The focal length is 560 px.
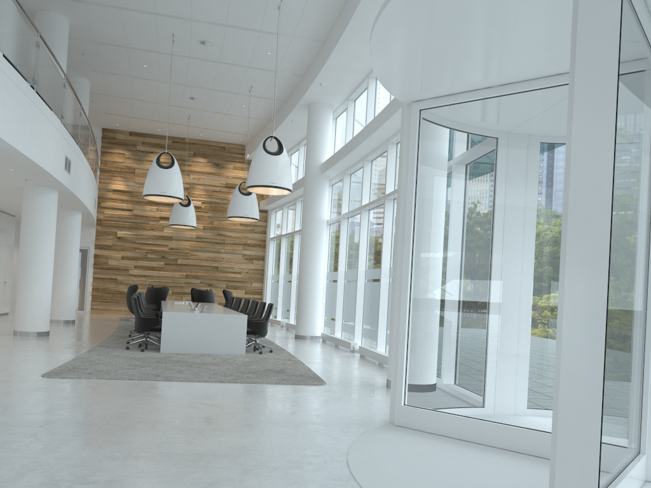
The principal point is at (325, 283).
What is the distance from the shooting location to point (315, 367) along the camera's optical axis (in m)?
9.25

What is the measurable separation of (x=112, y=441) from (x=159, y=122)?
55.0 ft

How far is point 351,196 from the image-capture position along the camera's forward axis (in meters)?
13.8

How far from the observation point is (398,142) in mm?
10851

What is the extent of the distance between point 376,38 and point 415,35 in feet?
0.93

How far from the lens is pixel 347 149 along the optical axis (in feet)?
40.9

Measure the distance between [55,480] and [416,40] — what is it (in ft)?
12.6

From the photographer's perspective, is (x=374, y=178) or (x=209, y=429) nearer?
(x=209, y=429)

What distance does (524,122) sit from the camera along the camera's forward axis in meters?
4.80

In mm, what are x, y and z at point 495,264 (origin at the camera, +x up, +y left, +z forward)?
(165, -1477, 4896)

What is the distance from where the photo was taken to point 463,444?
483 centimetres

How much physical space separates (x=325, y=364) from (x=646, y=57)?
25.8 feet

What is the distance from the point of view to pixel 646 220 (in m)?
2.34

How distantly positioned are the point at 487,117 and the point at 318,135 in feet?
32.8

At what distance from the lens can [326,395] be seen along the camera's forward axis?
6.79 meters

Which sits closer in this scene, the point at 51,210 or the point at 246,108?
the point at 51,210

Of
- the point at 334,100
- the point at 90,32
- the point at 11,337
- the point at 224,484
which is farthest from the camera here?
the point at 334,100

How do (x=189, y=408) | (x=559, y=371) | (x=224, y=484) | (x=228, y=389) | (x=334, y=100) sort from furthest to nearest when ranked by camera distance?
1. (x=334, y=100)
2. (x=228, y=389)
3. (x=189, y=408)
4. (x=224, y=484)
5. (x=559, y=371)

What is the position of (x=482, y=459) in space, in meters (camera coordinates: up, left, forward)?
(-1.38, -1.22, 4.40)

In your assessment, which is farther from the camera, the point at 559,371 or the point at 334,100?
the point at 334,100

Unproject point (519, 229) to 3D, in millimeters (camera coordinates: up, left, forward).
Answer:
(458, -1642, 4783)

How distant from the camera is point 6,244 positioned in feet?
56.1

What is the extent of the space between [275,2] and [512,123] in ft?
24.7
